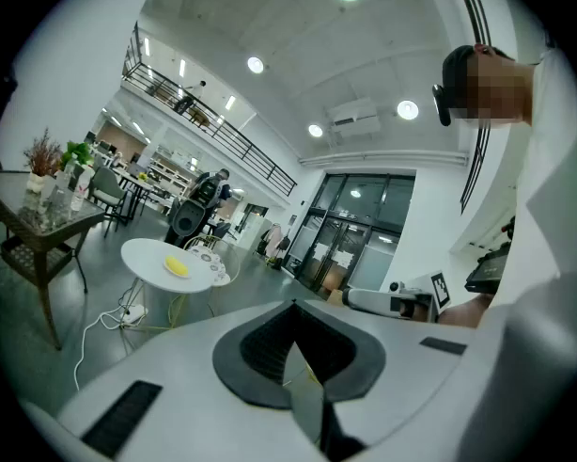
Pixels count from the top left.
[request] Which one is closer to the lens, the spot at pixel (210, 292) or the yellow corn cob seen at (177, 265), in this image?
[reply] The yellow corn cob seen at (177, 265)
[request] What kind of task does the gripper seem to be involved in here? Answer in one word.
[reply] Grasping
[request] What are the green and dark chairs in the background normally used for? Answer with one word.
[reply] Sitting
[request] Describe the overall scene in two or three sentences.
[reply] A wide-angle view shows a bright, high-ceilinged indoor space with white walls, a grey floor and an upper level behind a dark railing. A small round white table with a yellow object on it stands to the left, near a wicker table with plants. A person whose face is blurred is at the right edge, and another person stands farther back.
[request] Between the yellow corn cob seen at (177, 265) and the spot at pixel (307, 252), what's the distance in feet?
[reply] 15.0 feet
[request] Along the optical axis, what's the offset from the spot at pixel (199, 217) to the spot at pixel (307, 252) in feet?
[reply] 10.7 feet
